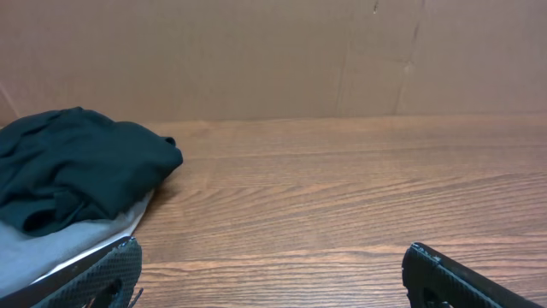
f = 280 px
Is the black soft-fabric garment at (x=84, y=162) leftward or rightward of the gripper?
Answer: left
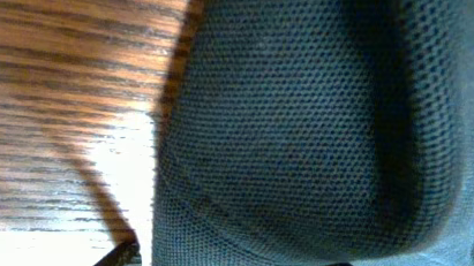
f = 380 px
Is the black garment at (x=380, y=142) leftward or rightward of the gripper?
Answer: right
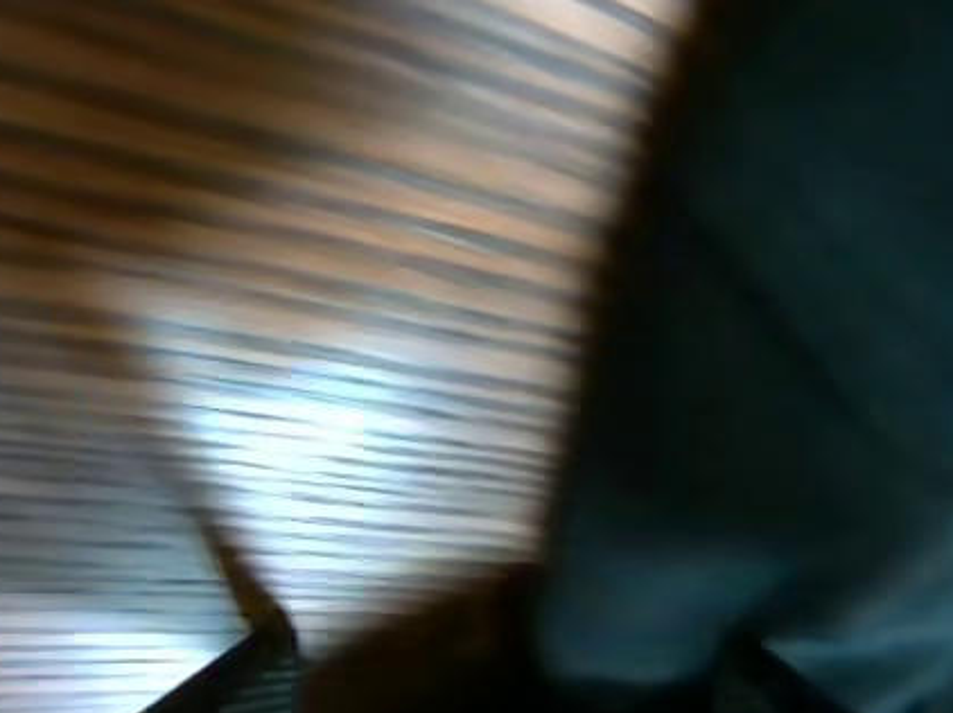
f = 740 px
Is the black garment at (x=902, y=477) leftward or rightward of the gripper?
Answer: right
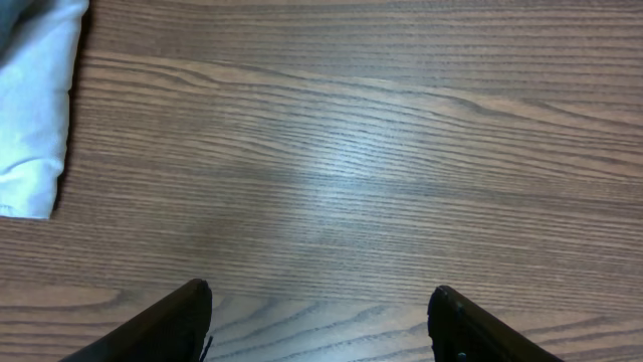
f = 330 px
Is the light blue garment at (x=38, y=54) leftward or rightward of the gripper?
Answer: left
